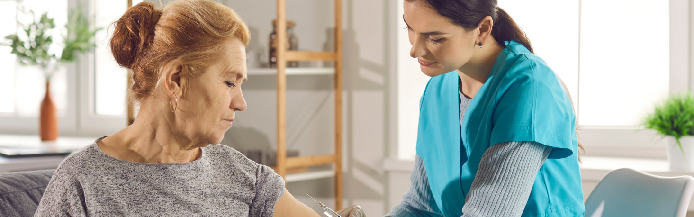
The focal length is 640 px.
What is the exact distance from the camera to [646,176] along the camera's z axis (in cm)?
160

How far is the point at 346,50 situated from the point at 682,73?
141 cm

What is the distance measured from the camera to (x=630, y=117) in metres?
2.69

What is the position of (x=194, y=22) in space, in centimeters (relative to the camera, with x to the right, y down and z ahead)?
(-26, -14, 108)

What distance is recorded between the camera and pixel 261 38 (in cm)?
291

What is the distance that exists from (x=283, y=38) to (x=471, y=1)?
1.51 metres

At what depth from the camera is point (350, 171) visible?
2.90m

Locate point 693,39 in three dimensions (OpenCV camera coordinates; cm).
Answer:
(141, -28, 254)

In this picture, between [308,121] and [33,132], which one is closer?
[308,121]

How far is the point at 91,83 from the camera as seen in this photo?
3682 millimetres

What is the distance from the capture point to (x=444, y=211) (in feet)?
4.68

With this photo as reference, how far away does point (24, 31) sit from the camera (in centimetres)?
325

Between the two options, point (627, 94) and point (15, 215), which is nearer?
point (15, 215)

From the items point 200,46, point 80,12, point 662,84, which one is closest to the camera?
point 200,46

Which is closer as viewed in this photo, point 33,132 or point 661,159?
point 661,159

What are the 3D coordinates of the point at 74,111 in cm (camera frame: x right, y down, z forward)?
(-156, 2, 370)

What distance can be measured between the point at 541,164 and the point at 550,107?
0.11 m

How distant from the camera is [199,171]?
3.79 ft

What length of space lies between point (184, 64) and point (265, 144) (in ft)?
5.98

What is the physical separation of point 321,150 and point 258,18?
68 centimetres

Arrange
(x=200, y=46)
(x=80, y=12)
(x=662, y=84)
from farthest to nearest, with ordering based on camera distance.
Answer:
1. (x=80, y=12)
2. (x=662, y=84)
3. (x=200, y=46)

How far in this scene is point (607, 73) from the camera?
2703mm

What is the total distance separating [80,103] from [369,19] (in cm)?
189
